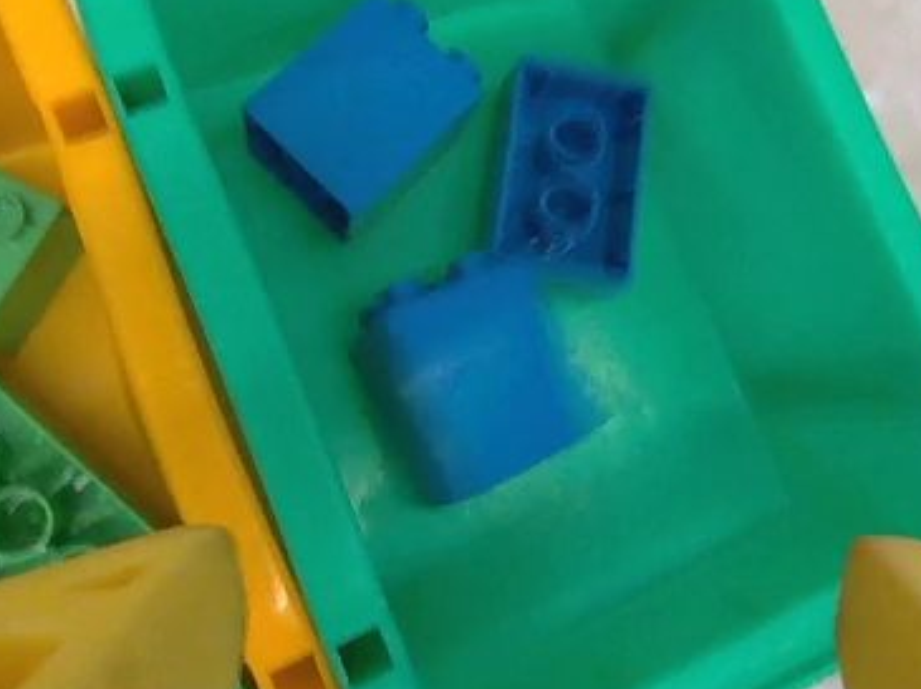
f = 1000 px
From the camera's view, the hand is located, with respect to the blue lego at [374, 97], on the right.
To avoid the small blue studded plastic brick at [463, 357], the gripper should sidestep right.
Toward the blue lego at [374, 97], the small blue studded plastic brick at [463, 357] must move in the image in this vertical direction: up.
